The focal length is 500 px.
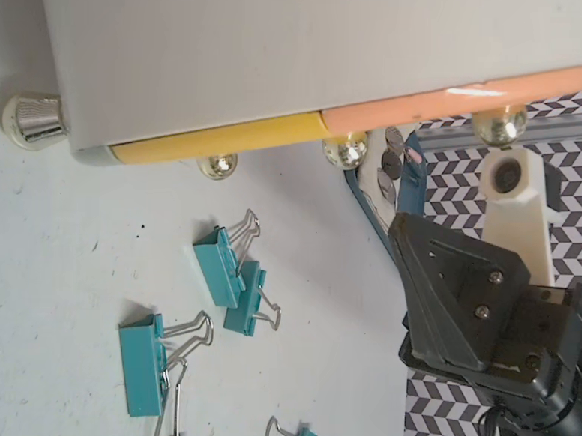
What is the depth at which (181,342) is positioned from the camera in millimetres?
360

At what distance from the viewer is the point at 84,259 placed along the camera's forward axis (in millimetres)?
285

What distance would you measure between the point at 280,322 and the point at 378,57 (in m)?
0.382

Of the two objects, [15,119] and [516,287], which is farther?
[516,287]

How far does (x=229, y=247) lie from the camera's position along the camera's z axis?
393 millimetres

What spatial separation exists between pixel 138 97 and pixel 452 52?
0.095 meters

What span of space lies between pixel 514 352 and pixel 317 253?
309 millimetres

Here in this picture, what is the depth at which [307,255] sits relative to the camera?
540 millimetres

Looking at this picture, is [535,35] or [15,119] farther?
[15,119]

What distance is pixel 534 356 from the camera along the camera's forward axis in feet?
0.863

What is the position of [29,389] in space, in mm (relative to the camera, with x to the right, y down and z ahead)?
(-131, 80, 257)

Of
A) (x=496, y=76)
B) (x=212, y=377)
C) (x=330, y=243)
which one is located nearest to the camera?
(x=496, y=76)

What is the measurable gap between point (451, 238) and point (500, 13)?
0.157 metres

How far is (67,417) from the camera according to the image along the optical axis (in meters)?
0.278

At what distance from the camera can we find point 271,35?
0.135 meters

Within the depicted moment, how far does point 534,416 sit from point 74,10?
12.65 inches

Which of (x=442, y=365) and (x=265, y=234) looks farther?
(x=265, y=234)

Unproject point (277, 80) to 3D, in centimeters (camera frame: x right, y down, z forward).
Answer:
(-0.3, -3.6, 13.8)

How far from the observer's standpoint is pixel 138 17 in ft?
0.488

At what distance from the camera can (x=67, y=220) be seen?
0.274 metres

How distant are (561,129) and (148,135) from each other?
864mm

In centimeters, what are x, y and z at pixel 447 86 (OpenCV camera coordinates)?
(4.2, -3.3, 13.3)

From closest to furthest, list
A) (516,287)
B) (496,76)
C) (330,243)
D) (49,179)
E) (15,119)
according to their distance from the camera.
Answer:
(496,76), (15,119), (49,179), (516,287), (330,243)
